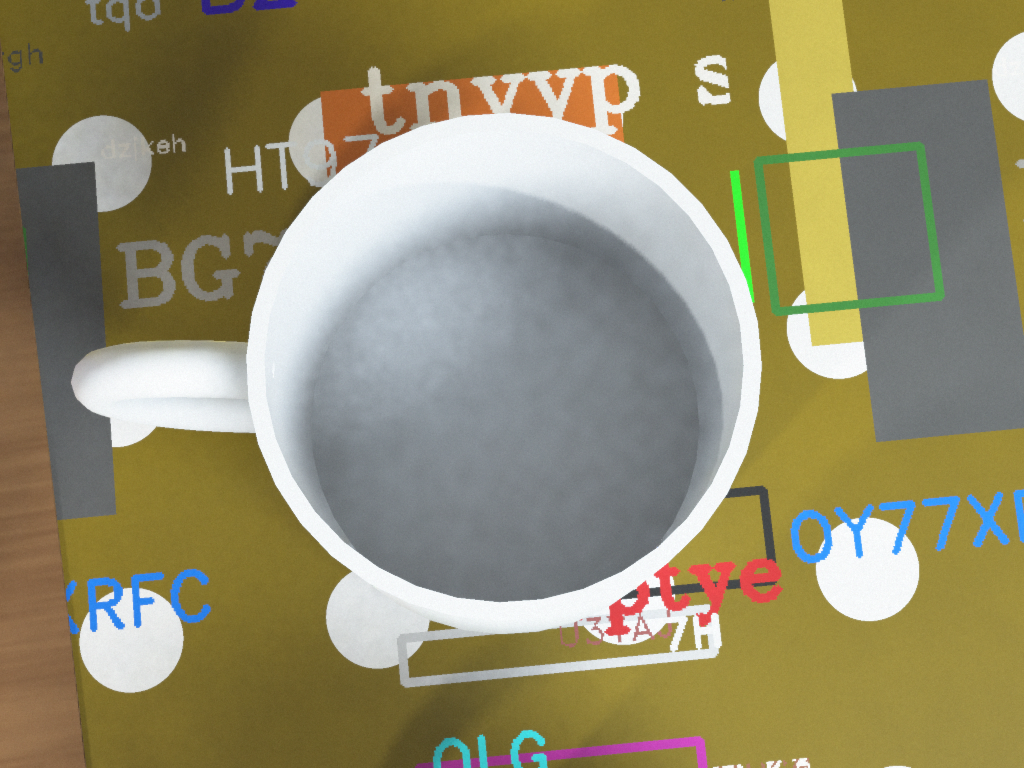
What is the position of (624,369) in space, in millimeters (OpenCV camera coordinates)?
(23, -3, 386)

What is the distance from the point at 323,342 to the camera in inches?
14.88

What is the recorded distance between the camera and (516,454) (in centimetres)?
38.3

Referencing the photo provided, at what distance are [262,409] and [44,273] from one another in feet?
0.345

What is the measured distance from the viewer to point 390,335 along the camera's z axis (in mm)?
387

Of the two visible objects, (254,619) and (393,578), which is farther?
(254,619)

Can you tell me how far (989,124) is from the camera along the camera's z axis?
39.8cm

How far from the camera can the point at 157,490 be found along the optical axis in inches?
15.17

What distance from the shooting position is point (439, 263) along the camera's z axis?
389 millimetres

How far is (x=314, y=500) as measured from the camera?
13.25 inches

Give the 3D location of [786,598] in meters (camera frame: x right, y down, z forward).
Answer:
(0.057, 0.044, 0.382)

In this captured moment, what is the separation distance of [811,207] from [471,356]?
8.0 cm

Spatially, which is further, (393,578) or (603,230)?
(603,230)

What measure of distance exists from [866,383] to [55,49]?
18.8 centimetres

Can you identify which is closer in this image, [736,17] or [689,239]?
[689,239]

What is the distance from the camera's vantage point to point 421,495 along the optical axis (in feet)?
1.251

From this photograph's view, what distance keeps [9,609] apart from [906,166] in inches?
8.26
